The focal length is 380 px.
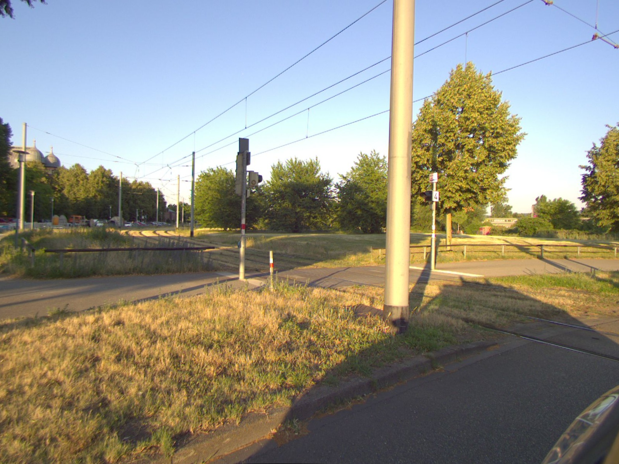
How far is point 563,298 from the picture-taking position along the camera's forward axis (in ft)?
29.3

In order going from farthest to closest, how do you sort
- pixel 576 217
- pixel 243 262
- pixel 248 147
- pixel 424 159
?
pixel 576 217 → pixel 424 159 → pixel 243 262 → pixel 248 147

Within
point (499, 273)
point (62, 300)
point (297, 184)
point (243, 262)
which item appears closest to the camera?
point (62, 300)

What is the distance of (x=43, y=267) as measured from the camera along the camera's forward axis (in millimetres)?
9443

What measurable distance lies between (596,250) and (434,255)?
41.5ft

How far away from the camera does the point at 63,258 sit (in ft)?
37.1

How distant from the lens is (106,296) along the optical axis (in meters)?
7.36

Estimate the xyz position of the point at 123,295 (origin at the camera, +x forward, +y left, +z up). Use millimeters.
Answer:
(7509, 3758, -1236)

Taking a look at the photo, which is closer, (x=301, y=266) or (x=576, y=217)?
(x=301, y=266)

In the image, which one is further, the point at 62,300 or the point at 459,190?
the point at 459,190

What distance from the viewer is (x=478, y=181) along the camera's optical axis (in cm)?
2003

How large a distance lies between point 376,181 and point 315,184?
9024 millimetres

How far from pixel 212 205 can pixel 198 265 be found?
37.5m

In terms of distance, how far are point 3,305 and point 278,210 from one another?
44.0 metres

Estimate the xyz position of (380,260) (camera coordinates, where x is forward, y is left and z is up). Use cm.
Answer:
(1688, -304, -116)

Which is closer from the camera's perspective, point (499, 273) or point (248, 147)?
point (248, 147)

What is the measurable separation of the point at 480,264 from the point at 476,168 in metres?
7.92

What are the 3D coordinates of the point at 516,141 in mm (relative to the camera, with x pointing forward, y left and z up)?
(18756, -9636, 4090)

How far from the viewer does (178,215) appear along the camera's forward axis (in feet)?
198

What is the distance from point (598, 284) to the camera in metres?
11.0

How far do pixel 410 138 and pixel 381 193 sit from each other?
40378 mm

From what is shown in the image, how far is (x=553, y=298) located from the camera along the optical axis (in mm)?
8882

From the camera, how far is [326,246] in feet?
77.8
